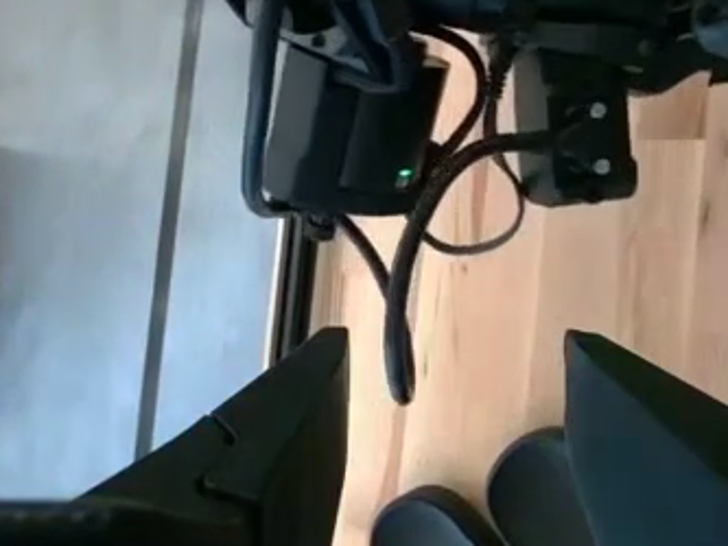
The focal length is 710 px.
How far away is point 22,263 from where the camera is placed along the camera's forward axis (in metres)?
2.659

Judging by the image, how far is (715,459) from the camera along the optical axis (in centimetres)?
6.5

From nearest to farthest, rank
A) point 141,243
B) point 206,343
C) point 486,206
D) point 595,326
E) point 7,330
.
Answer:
point 595,326 < point 486,206 < point 206,343 < point 141,243 < point 7,330

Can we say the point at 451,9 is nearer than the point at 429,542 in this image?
Yes

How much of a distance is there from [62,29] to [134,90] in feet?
1.863

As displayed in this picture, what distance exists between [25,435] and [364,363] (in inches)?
95.14

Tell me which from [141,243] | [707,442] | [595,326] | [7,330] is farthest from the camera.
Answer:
[7,330]

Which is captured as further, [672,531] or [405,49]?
[405,49]

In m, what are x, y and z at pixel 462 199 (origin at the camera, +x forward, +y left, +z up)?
(0.470, -0.066, 0.049)

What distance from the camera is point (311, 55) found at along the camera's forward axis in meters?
0.218

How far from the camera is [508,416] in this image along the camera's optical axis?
44.1 cm

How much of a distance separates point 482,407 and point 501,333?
49 millimetres

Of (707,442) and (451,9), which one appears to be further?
(451,9)

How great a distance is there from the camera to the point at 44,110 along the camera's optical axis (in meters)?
2.650

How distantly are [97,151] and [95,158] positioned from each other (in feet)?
0.078

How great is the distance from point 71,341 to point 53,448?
0.364 metres

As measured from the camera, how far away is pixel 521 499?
1.318 feet

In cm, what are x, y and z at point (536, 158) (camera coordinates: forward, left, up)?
(24.6, -6.1, 4.1)

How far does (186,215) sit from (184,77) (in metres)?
0.431

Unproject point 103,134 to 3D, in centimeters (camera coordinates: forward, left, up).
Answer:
(240.7, 87.1, 46.9)

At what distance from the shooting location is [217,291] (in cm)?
198.0

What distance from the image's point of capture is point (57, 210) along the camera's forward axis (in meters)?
2.541

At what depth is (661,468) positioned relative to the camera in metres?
0.072
